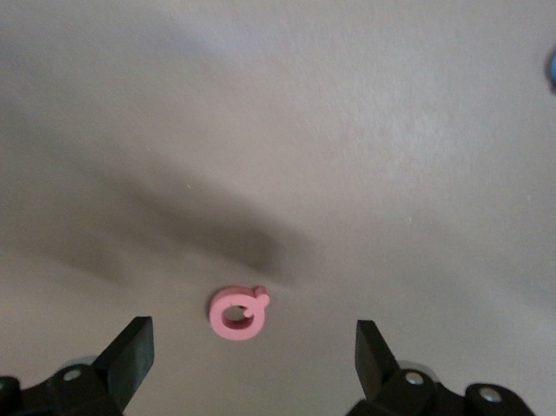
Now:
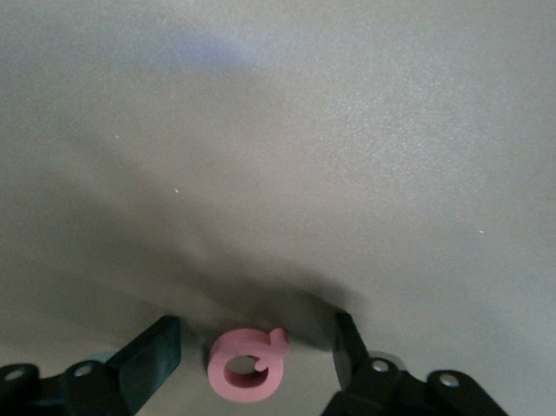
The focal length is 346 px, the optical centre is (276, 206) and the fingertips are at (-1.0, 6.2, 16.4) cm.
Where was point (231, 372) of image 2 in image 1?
[225, 318]
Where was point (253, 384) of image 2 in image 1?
[243, 326]
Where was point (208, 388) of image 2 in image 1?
[209, 329]
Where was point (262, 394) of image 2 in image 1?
[251, 333]
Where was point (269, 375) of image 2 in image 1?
[255, 320]
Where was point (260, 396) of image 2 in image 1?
[249, 335]
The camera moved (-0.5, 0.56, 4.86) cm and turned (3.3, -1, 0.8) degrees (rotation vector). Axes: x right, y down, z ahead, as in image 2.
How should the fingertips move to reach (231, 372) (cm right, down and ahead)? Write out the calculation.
Same point in image 1: (225, 318)
Lens distortion: small
Corrected for the turn = (225, 318) rotated by (-3.3, 1, -0.8) degrees = (232, 341)
Disparity in y = 341 − 372 = -31 px
Pixels from centre = 341 − 206 = 135 px
Depth = (focal length × move down − pixels from centre × move ahead) ÷ disparity = (346 × 0.56 − 135 × 4.86) ÷ (-31) = (193.76 − 656.1) ÷ (-31) = -462.34 ÷ (-31) = 14.9 cm
Right of the camera = (x − centre x) × depth ÷ focal length = (231 − 276) × 14.9 ÷ 346 = -1.9 cm
Down from the camera = (y − centre y) × depth ÷ focal length = (372 − 206) × 14.9 ÷ 346 = 7.1 cm
From the fingertips = (right, down, depth) − fingertips = (-1.9, 7.1, 14.9) − (-1.0, 6.2, 16.4) = (-0.9, 0.9, -1.5) cm
Between the fingers? yes
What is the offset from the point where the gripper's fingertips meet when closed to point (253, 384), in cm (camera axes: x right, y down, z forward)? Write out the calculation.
Same point in image 1: (243, 326)
Lens distortion: small
Corrected for the turn = (243, 326) rotated by (-3.3, 1, -0.8) degrees = (250, 349)
Disparity in y = 349 − 384 = -35 px
Pixels from centre = 349 − 206 = 143 px
Depth = (focal length × move down − pixels from centre × move ahead) ÷ disparity = (346 × 0.56 − 143 × 4.86) ÷ (-35) = (193.76 − 694.98) ÷ (-35) = -501.22 ÷ (-35) = 14.3 cm
Right of the camera = (x − centre x) × depth ÷ focal length = (253 − 276) × 14.3 ÷ 346 = -1.0 cm
Down from the camera = (y − centre y) × depth ÷ focal length = (384 − 206) × 14.3 ÷ 346 = 7.4 cm
From the fingertips = (right, down, depth) − fingertips = (-1.0, 7.4, 14.3) − (-1.0, 6.2, 16.4) = (0.0, 1.2, -2.1) cm
Between the fingers? maybe
